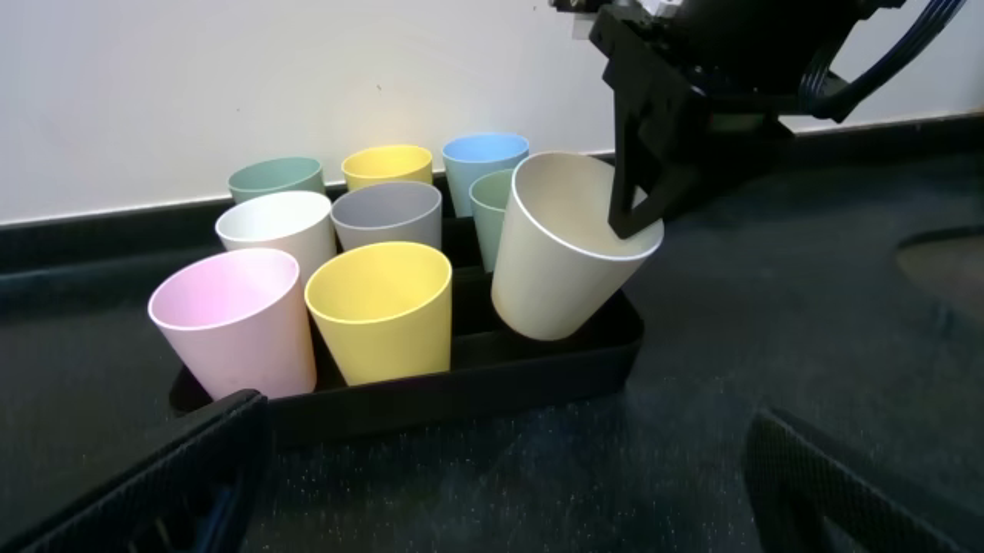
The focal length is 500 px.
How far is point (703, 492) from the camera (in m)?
0.239
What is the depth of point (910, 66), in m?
0.523
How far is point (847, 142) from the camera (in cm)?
54.2
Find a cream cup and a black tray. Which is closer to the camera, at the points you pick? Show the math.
Cream cup: at (557, 252), depth: about 21.1 cm
Black tray: at (508, 377), depth: about 26.6 cm
Depths: 21.1 < 26.6
Closer: cream cup
